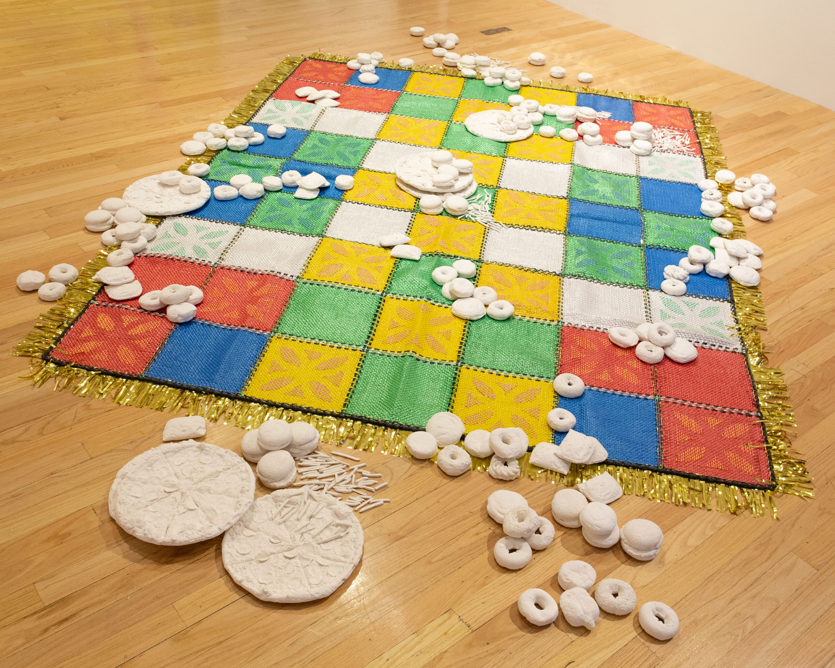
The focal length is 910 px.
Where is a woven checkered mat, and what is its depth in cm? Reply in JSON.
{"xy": [391, 309], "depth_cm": 309.2}
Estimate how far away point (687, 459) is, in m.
2.708
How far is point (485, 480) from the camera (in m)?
2.631
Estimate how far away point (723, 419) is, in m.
2.820
